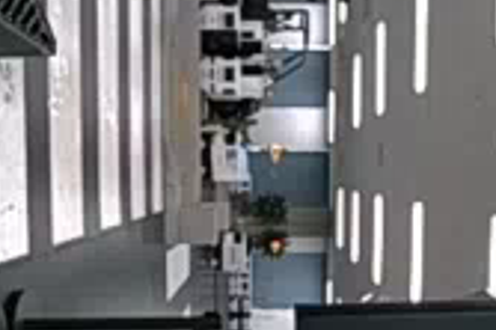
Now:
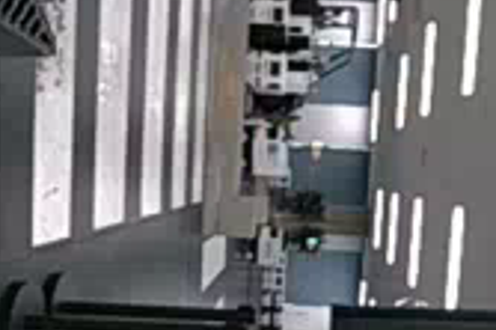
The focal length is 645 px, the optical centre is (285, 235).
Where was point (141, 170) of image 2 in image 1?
[98, 183]
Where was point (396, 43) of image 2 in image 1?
[348, 43]
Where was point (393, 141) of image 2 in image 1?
[350, 141]
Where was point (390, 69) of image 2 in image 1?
[344, 70]
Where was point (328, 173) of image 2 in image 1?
[288, 176]
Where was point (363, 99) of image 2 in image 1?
[319, 101]
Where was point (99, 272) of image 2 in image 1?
[62, 287]
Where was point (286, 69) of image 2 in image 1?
[240, 74]
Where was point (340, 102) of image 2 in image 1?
[296, 105]
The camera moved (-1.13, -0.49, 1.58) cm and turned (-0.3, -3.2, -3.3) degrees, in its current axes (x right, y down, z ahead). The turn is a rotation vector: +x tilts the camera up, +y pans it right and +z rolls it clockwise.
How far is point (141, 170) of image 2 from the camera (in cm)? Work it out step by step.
Same point in image 1: (98, 183)
Lens distortion: small
With the camera's turn undone = (98, 183) rotated by (0.3, 3.2, 3.3) degrees = (140, 171)
Parallax in x = 140 − 141 = -1 px, too small to triangulate
Depth by eye ≈ 421.7 cm
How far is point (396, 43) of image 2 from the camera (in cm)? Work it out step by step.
Same point in image 1: (348, 43)
Lens distortion: small
With the camera's turn undone = (348, 43) rotated by (0.3, 3.2, 3.3) degrees = (396, 43)
Parallax in x = 396 − 396 = 0 px, too small to triangulate
Depth by eye ≈ 982.4 cm
